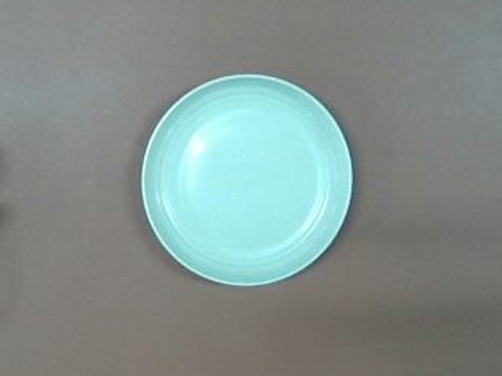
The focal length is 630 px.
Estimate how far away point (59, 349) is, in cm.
66.6
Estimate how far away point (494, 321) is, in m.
0.630
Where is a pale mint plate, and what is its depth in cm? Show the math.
Pixel: (248, 174)
Opposite edges: (141, 179), (352, 179)
Size in the image = 352 - 141 = 211 px
Physical size: about 20.0 cm
Distance = focal length * physical size / size in the image = 630 * 20.0 / 211 = 59.7 cm
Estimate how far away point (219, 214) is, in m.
0.622
